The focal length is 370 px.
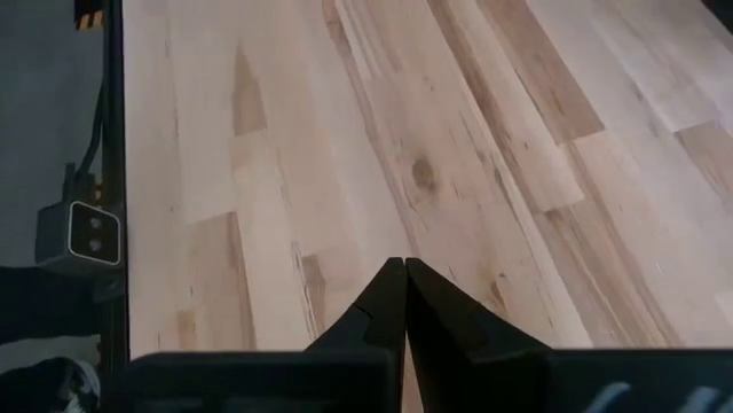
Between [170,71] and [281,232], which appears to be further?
[170,71]

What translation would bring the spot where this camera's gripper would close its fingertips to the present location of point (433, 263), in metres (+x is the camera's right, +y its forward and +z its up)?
(0.033, 0.161, -0.021)

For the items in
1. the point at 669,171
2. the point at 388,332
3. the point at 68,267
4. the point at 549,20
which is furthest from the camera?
the point at 549,20

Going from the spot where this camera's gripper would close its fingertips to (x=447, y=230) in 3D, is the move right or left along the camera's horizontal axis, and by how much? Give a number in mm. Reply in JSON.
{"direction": "right", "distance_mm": 45}

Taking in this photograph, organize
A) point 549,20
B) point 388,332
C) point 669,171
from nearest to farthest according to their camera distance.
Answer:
point 388,332, point 669,171, point 549,20

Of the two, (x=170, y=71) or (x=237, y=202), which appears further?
(x=170, y=71)

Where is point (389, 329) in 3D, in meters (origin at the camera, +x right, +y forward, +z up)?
(0.003, 0.064, -0.021)

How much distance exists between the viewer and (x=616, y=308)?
248 millimetres

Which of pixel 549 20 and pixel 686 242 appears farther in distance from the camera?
pixel 549 20

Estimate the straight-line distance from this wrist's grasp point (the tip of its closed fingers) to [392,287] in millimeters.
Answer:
26

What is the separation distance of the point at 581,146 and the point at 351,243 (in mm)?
196

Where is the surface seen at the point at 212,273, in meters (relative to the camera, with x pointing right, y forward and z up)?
(-0.123, 0.283, -0.050)

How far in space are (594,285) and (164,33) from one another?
0.457 m

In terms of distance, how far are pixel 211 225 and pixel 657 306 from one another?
328 mm

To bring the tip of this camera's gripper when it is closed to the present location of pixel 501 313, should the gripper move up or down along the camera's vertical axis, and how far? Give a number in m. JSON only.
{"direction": "down", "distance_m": 0.053}

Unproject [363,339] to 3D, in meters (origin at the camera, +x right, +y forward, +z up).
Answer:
(-0.002, 0.061, -0.022)

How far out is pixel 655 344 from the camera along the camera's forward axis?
237 millimetres

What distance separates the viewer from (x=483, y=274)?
0.865 ft

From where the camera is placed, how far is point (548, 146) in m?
0.295

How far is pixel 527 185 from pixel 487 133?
2.12 inches

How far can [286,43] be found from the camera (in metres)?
0.363

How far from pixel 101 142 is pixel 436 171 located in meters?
0.304

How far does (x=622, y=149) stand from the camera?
0.288 m

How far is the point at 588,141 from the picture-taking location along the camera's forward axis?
29.3 cm

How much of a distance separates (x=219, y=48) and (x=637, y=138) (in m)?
0.384

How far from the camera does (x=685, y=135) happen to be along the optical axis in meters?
0.286

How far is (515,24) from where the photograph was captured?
0.344 metres
